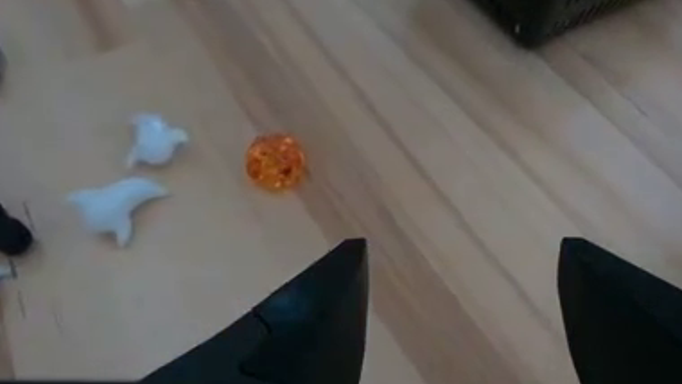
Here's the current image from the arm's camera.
| depth to the orange ball (cm) | 24.0 |
| the orange ball aperture needed (cm) | 2.5 |
